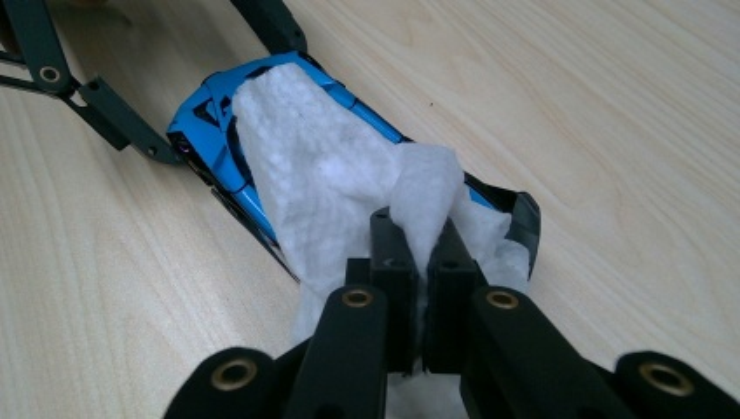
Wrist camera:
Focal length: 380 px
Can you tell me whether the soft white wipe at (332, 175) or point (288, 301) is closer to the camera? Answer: The soft white wipe at (332, 175).
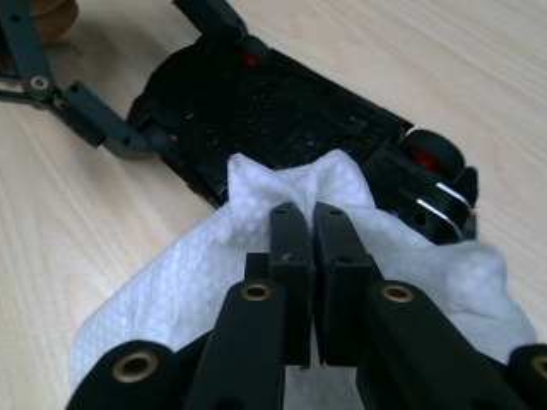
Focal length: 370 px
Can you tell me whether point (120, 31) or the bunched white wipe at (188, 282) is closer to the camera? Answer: The bunched white wipe at (188, 282).
